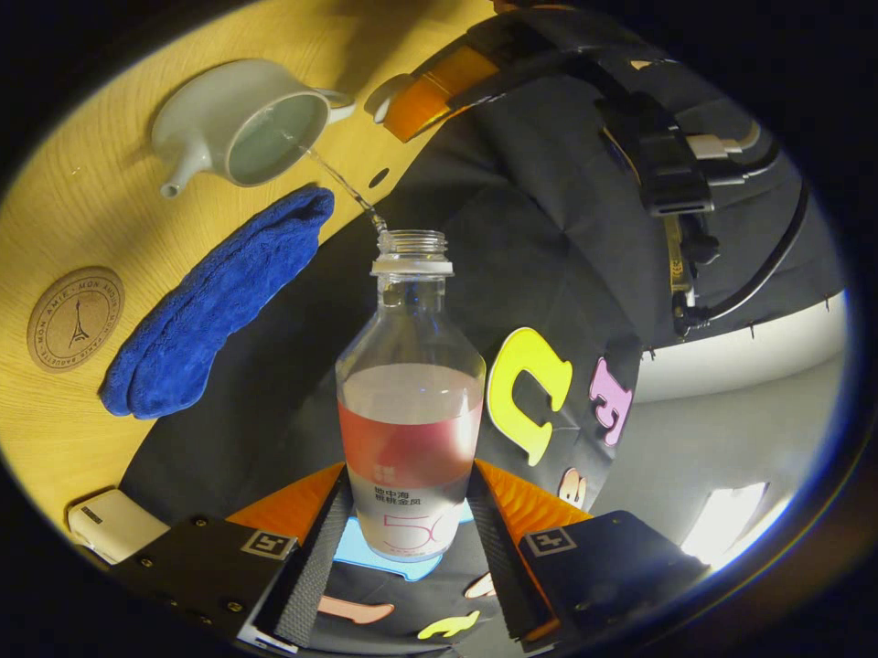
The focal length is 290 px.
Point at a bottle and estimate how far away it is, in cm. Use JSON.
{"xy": [411, 366], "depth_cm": 9.3}
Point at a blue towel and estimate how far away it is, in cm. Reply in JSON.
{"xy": [159, 371], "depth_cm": 22.5}
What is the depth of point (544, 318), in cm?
71.9
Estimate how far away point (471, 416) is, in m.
0.100
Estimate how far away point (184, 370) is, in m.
0.275
